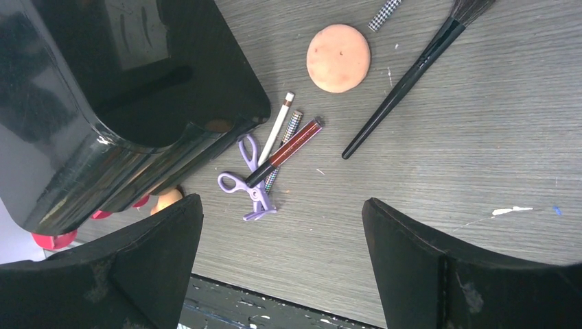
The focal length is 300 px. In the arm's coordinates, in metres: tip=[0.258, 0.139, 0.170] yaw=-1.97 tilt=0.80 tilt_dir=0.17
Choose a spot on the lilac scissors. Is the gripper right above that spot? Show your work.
Lilac scissors: at (263, 208)
Spot straight below the gripper: (364, 153)
Error right in the image ≈ -0.111 m
Error up in the image ≈ -0.073 m
Image right, in the arm's axes = (cos(yaw), sin(yaw)) = (cos(-1.97), sin(-1.97)) = (-0.389, -0.921)
Image up, in the arm's axes = (-sin(yaw), cos(yaw)) = (0.921, -0.389)
Move = error right × image right + error up × image up = -0.111 × (-0.389, -0.921) + (-0.073) × (0.921, -0.389) = (-0.024, 0.131) m
New position = tip + move = (0.258, 0.139) + (-0.024, 0.131) = (0.234, 0.270) m
Distance to move = √((-0.024)² + 0.131²) = 0.133 m
Lined up (within 0.02 m)? 0.133 ≥ 0.02, so no
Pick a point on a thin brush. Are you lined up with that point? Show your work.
Thin brush: at (447, 35)
Spot straight below the gripper: (364, 153)
Error right in the image ≈ 0.061 m
Error up in the image ≈ 0.099 m
Image right, in the arm's axes = (cos(yaw), sin(yaw)) = (cos(-1.97), sin(-1.97)) = (-0.389, -0.921)
Image up, in the arm's axes = (-sin(yaw), cos(yaw)) = (0.921, -0.389)
Move = error right × image right + error up × image up = 0.061 × (-0.389, -0.921) + 0.099 × (0.921, -0.389) = (0.067, -0.095) m
New position = tip + move = (0.258, 0.139) + (0.067, -0.095) = (0.325, 0.044) m
Distance to move = √(0.067² + (-0.095)²) = 0.116 m
Lined up (within 0.02 m)? 0.116 ≥ 0.02, so no
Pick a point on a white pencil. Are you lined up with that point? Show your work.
White pencil: at (279, 120)
Spot straight below the gripper: (364, 153)
Error right in the image ≈ -0.090 m
Error up in the image ≈ 0.030 m
Image right, in the arm's axes = (cos(yaw), sin(yaw)) = (cos(-1.97), sin(-1.97)) = (-0.389, -0.921)
Image up, in the arm's axes = (-sin(yaw), cos(yaw)) = (0.921, -0.389)
Move = error right × image right + error up × image up = -0.090 × (-0.389, -0.921) + 0.030 × (0.921, -0.389) = (0.063, 0.071) m
New position = tip + move = (0.258, 0.139) + (0.063, 0.071) = (0.321, 0.210) m
Distance to move = √(0.063² + 0.071²) = 0.095 m
Lined up (within 0.02 m)? 0.095 ≥ 0.02, so no
